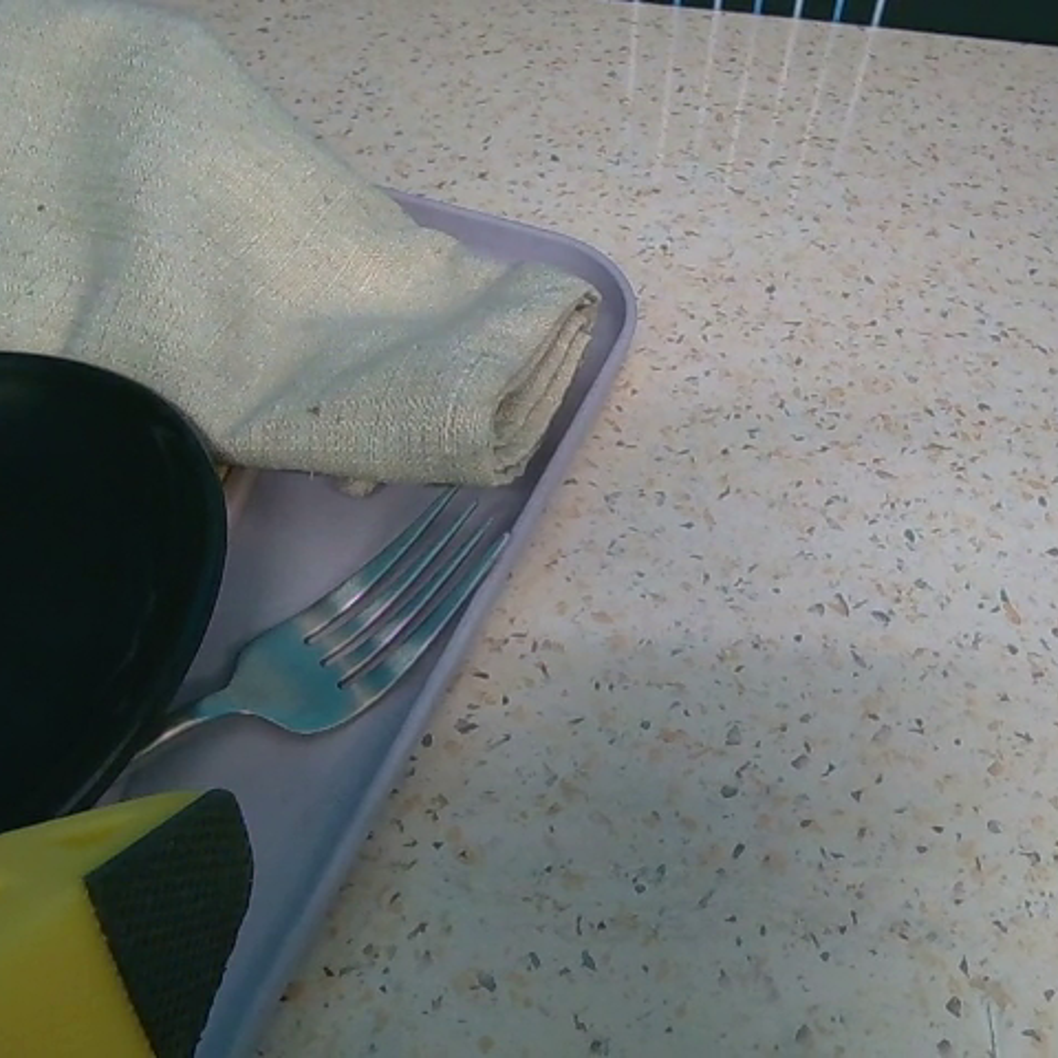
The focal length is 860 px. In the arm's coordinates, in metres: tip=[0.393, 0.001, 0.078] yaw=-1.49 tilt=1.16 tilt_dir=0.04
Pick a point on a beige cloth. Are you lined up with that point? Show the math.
Beige cloth: pixel (148, 225)
Where the gripper would land if lowered vertically: (618, 980)
Error right in the picture ~ -0.116 m
Error up in the picture ~ 0.142 m
Picture right, in the arm's axes = (cos(yaw), sin(yaw)) = (cos(-1.49), sin(-1.49)) = (0.081, -0.997)
Picture up, in the arm's axes = (-sin(yaw), cos(yaw)) = (0.997, 0.081)
Move = error right * picture right + error up * picture up = -0.116 * (0.081, -0.997) + 0.142 * (0.997, 0.081) = (0.132, 0.127) m
Target = tip + move = (0.393, 0.001) + (0.132, 0.127) = (0.525, 0.128) m
Length of the move = sqrt(0.132**2 + 0.127**2) = 0.183 m
Lined up (within 0.02 m)? 0.183 >= 0.02, so no
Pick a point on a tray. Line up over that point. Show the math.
Tray: pixel (309, 794)
Where the gripper would land if lowered vertically: (618, 980)
Error right in the picture ~ -0.058 m
Error up in the picture ~ 0.028 m
Picture right, in the arm's axes = (cos(yaw), sin(yaw)) = (cos(-1.49), sin(-1.49)) = (0.081, -0.997)
Picture up, in the arm's axes = (-sin(yaw), cos(yaw)) = (0.997, 0.081)
Move = error right * picture right + error up * picture up = -0.058 * (0.081, -0.997) + 0.028 * (0.997, 0.081) = (0.023, 0.060) m
Target = tip + move = (0.393, 0.001) + (0.023, 0.060) = (0.416, 0.061) m
Length of the move = sqrt(0.023**2 + 0.060**2) = 0.064 m
Lined up already (within 0.02 m)? 0.064 >= 0.02, so no
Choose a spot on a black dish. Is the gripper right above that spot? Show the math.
Black dish: pixel (80, 486)
Where the gripper would land if lowered vertically: (618, 980)
Error right in the picture ~ -0.111 m
Error up in the picture ~ 0.078 m
Picture right, in the arm's axes = (cos(yaw), sin(yaw)) = (cos(-1.49), sin(-1.49)) = (0.081, -0.997)
Picture up, in the arm's axes = (-sin(yaw), cos(yaw)) = (0.997, 0.081)
Move = error right * picture right + error up * picture up = -0.111 * (0.081, -0.997) + 0.078 * (0.997, 0.081) = (0.069, 0.117) m
Target = tip + move = (0.393, 0.001) + (0.069, 0.117) = (0.462, 0.118) m
Length of the move = sqrt(0.069**2 + 0.117**2) = 0.136 m
Lined up (within 0.02 m)? 0.136 >= 0.02, so no
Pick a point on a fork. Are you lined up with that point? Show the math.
Fork: pixel (333, 660)
Where the gripper would land if lowered vertically: (618, 980)
Error right in the picture ~ -0.058 m
Error up in the picture ~ 0.052 m
Picture right, in the arm's axes = (cos(yaw), sin(yaw)) = (cos(-1.49), sin(-1.49)) = (0.081, -0.997)
Picture up, in the arm's axes = (-sin(yaw), cos(yaw)) = (0.997, 0.081)
Move = error right * picture right + error up * picture up = -0.058 * (0.081, -0.997) + 0.052 * (0.997, 0.081) = (0.047, 0.062) m
Target = tip + move = (0.393, 0.001) + (0.047, 0.062) = (0.440, 0.063) m
Length of the move = sqrt(0.047**2 + 0.062**2) = 0.078 m
Lined up (within 0.02 m)? 0.078 >= 0.02, so no
